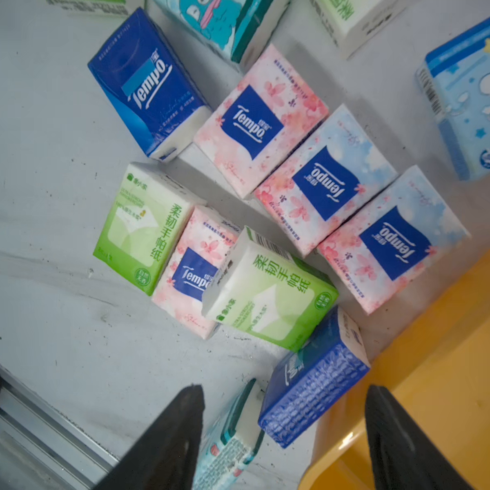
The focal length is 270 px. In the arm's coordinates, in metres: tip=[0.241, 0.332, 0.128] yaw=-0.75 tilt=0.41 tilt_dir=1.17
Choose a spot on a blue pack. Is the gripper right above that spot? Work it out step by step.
Blue pack: at (312, 377)
Spot straight below the gripper: (306, 318)
Offset right in the image ≈ 0.006 m
Offset up in the image ≈ -0.026 m
Image right, in the arm's axes = (cos(yaw), sin(yaw)) = (cos(-0.75), sin(-0.75)) = (0.732, -0.682)
Image up, in the arm's axes = (-sin(yaw), cos(yaw)) = (0.682, 0.732)
Move = offset right × image right + offset up × image up = 0.006 × (0.732, -0.682) + (-0.026) × (0.682, 0.732) = (-0.013, -0.023) m
Goal = tip + move = (0.241, 0.332) + (-0.013, -0.023) = (0.228, 0.309) m
Length of the move = √((-0.013)² + (-0.023)²) = 0.026 m
Lined up (within 0.02 m)? 0.026 ≥ 0.02, so no
